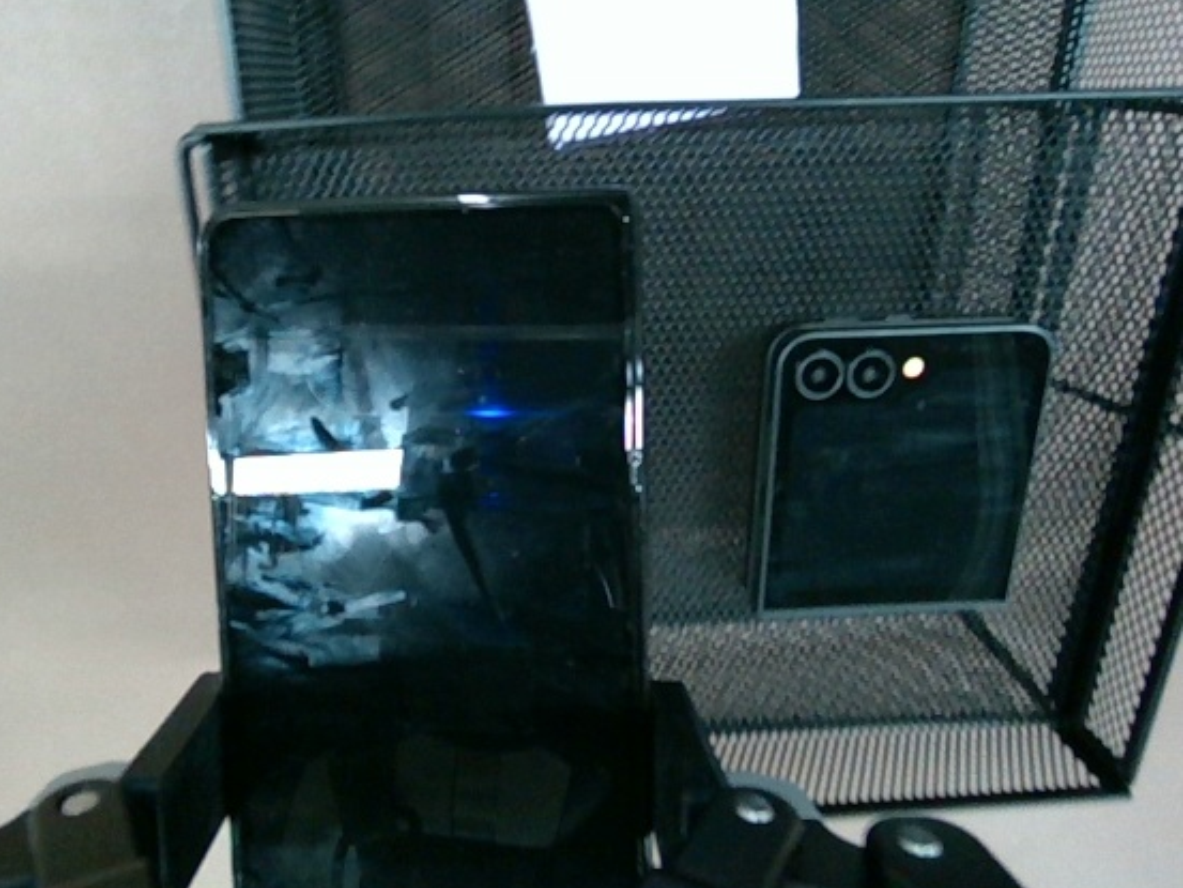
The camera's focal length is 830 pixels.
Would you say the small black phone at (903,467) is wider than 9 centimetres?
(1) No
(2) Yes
1
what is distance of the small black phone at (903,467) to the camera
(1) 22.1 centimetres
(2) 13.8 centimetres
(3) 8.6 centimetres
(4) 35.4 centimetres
1
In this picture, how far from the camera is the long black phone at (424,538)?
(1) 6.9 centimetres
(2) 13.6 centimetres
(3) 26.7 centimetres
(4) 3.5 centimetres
2
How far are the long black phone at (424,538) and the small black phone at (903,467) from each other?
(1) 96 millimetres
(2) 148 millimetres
2
